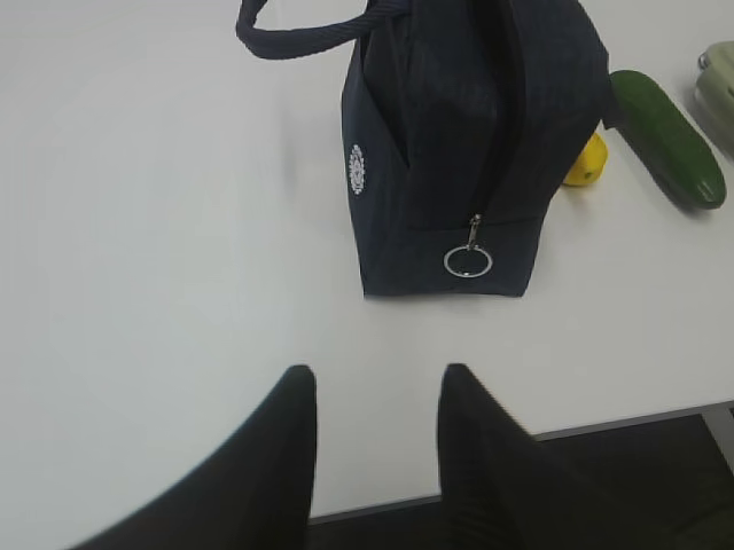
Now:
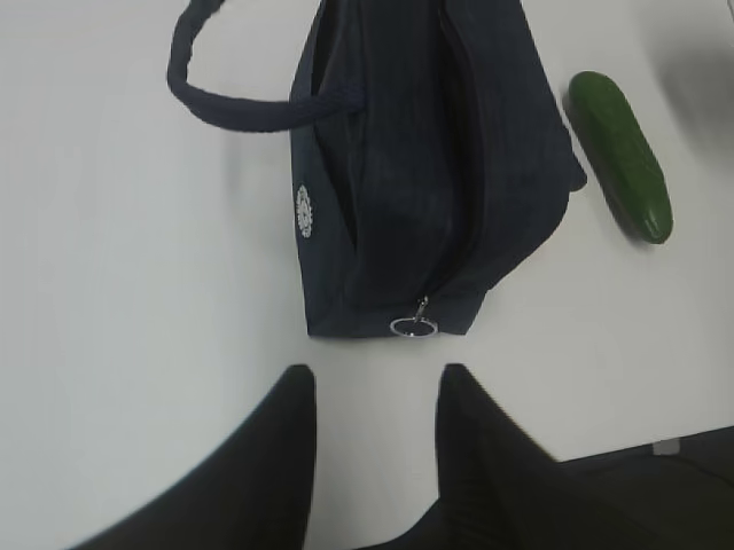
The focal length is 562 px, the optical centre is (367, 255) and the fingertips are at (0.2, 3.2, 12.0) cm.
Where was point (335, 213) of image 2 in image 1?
[385, 142]
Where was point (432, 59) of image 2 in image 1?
out of view
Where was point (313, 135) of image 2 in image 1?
[362, 82]
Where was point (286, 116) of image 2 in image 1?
[336, 34]
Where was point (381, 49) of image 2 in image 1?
out of view
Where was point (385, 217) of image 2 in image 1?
[433, 105]
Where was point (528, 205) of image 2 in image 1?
[569, 92]
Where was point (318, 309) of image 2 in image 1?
[372, 257]
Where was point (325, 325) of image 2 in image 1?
[379, 270]
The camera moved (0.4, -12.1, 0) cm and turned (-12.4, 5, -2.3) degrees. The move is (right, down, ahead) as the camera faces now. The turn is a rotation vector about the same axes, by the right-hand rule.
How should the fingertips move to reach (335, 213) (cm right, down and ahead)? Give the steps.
Same point in image 1: (385, 142)
Lens distortion: small
With the camera's turn undone = (385, 142) rotated by (12.4, -5, 2.3) degrees = (343, 7)
Shift in y = 7 - 213 = -206 px
Pixels from centre = 7 - 255 = -248 px
Depth = (focal length * move down - pixels from centre * move ahead) / shift = (562 * (-12.1) - (-248) * 0) / (-206) = (-6800.2 - 0) / (-206) = -6800.2 / (-206) = 33.0 cm
Right of the camera = (x - centre x) * depth / focal length = (335 - 367) * 33.0 / 562 = -1.9 cm
Down from the camera = (y - centre y) * depth / focal length = (213 - 255) * 33.0 / 562 = -2.5 cm
Offset = (right, down, depth) - fingertips = (-1.9, -2.5, 33.0) - (0.2, 3.2, 12.0) = (-2.1, -5.7, 21.0) cm
Between the fingers? no
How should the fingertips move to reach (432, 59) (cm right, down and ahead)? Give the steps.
Same point in image 1: out of view, so can't triangulate
Depth by eye ≈ 28.5 cm
Right of the camera = (x - centre x) * depth / focal length = (432 - 367) * 28.5 / 562 = 3.3 cm
Down from the camera = (y - centre y) * depth / focal length = (59 - 255) * 28.5 / 562 = -9.9 cm
Offset = (right, down, depth) - fingertips = (3.3, -9.9, 28.5) - (0.2, 3.2, 12.0) = (3.1, -13.1, 16.5) cm
Between the fingers? no
